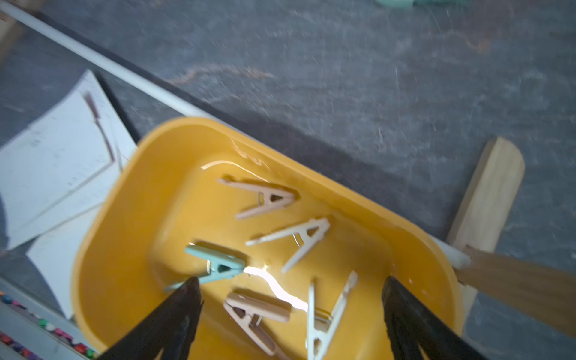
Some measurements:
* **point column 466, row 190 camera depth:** 19.0 centimetres
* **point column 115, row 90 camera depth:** 24.4 centimetres
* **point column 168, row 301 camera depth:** 7.6 centimetres
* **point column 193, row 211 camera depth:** 20.6 centimetres
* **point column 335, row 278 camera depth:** 18.3 centimetres
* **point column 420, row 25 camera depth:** 21.9 centimetres
